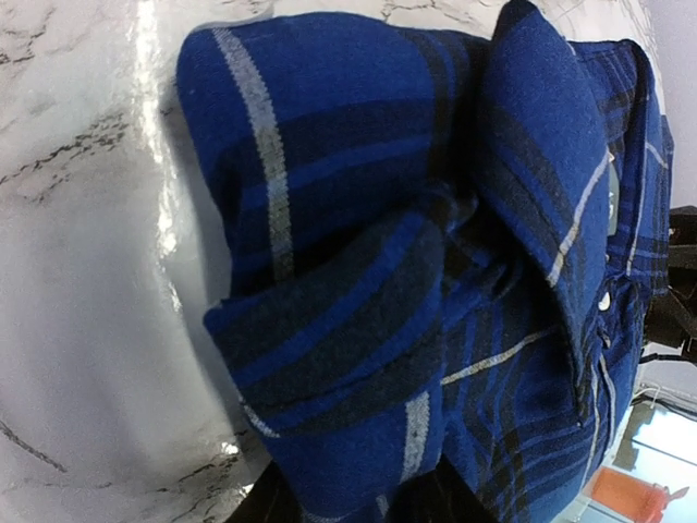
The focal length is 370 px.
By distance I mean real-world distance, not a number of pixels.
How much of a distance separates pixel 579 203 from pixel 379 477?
0.071 meters

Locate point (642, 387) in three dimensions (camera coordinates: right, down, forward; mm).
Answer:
(569, 235, 550)

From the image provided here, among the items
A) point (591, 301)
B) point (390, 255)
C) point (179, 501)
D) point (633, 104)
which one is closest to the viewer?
point (390, 255)

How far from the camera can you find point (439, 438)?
6.0cm

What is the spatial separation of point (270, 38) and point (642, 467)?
10.579 feet

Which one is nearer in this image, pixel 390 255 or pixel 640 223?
pixel 390 255

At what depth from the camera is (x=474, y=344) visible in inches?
3.38

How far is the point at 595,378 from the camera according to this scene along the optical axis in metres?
0.108

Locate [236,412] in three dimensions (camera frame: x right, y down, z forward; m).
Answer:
(-0.029, 0.035, 0.082)

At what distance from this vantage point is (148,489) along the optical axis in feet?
0.228

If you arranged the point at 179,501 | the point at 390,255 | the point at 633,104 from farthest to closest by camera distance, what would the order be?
the point at 633,104
the point at 179,501
the point at 390,255

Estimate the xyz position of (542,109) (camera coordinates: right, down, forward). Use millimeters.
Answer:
(38, -33, 64)

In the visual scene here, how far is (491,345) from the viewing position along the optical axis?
8.9 cm

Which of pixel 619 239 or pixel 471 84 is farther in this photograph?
pixel 619 239

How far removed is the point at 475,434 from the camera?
0.308 ft

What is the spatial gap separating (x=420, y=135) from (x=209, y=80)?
3.7 cm

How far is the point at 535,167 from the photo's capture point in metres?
0.065

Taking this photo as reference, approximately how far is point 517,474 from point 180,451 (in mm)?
110

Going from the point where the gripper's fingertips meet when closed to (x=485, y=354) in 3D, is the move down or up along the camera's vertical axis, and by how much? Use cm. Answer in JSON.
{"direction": "up", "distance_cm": 3.1}

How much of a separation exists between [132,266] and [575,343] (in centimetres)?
10.5

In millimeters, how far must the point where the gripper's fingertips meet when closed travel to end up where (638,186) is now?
156

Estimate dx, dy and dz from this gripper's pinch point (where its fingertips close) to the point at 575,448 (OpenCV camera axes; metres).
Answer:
(0.083, 0.016, 0.019)

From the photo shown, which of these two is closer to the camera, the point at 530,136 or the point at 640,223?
the point at 530,136

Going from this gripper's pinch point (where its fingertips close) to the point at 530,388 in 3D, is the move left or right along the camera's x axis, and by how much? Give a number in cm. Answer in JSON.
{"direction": "right", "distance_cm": 5.6}

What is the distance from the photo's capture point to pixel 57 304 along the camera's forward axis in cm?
5.5

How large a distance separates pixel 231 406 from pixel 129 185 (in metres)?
0.055

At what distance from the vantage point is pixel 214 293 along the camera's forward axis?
0.074 m
